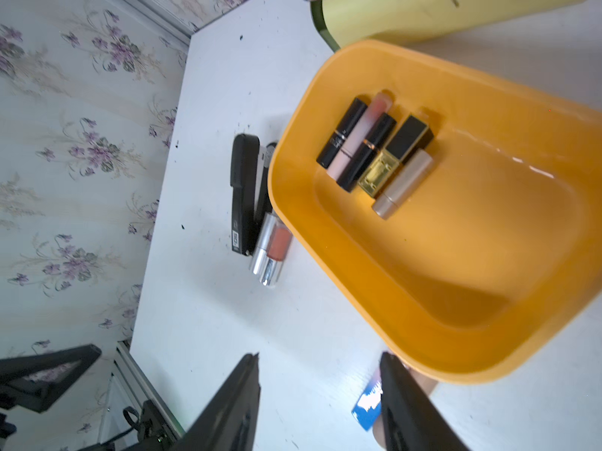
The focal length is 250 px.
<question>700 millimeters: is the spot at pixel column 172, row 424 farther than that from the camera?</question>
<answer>No.</answer>
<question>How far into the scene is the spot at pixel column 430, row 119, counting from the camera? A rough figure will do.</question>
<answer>Approximately 224 millimeters.</answer>
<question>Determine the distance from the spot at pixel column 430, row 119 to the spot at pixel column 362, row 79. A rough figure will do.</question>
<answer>Approximately 74 millimeters.</answer>
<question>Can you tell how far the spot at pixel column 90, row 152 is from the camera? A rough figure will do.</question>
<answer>Approximately 562 millimeters.</answer>
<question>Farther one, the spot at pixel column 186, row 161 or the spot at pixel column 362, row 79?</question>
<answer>The spot at pixel column 186, row 161.</answer>
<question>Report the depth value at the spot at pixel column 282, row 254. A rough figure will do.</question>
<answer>Approximately 321 millimeters.</answer>
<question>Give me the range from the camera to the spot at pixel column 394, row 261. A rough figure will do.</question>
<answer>Approximately 233 millimeters.</answer>
